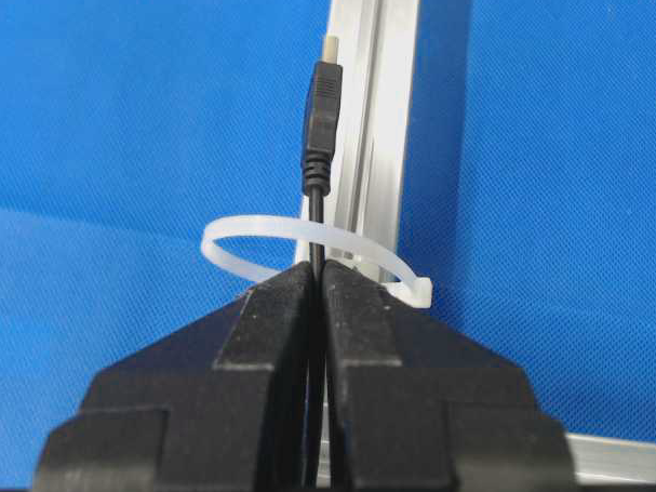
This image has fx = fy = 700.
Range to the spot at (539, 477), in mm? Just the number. 66
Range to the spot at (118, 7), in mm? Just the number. 269
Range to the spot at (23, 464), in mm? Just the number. 208
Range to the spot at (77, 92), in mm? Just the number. 256
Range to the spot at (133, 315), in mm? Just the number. 225
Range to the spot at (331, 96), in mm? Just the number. 169
